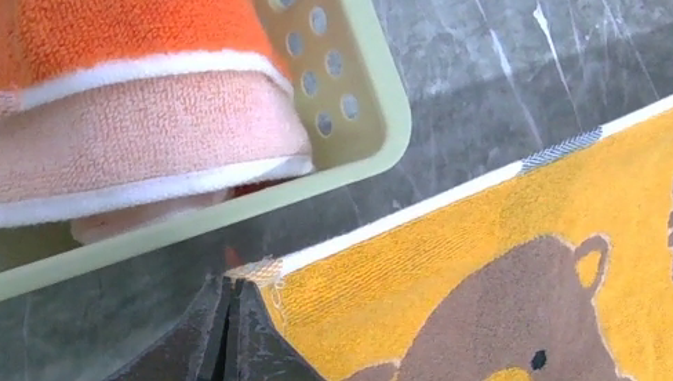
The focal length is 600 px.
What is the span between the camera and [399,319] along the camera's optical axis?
24.3 centimetres

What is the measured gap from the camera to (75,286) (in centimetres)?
20.1

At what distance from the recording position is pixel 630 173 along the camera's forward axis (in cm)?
31.6

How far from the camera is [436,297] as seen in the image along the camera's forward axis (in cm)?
25.4

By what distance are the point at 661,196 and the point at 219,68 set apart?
10.70 inches

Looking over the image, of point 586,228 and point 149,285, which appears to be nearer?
point 149,285

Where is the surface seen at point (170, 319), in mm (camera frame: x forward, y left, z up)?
(215, 62, -48)

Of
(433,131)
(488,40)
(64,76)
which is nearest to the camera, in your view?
(64,76)

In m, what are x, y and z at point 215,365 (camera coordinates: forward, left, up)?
(0.090, 0.019, -0.027)

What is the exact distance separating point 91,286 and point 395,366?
0.125 meters

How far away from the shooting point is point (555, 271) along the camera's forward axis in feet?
0.963

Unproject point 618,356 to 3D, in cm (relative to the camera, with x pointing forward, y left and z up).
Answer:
(31.7, -14.2, -8.5)

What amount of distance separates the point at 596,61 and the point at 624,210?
9.8cm

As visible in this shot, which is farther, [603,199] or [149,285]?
[603,199]

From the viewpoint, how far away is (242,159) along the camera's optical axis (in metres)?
0.160

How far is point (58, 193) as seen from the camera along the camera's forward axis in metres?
0.138

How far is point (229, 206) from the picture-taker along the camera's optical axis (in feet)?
0.485

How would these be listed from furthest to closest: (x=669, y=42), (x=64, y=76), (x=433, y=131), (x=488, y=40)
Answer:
1. (x=669, y=42)
2. (x=488, y=40)
3. (x=433, y=131)
4. (x=64, y=76)

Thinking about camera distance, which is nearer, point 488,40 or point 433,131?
point 433,131

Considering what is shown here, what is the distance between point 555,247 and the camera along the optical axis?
0.292 metres

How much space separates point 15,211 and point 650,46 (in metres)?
0.384

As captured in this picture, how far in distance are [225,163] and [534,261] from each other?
180 millimetres

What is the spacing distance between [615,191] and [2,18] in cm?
28.1
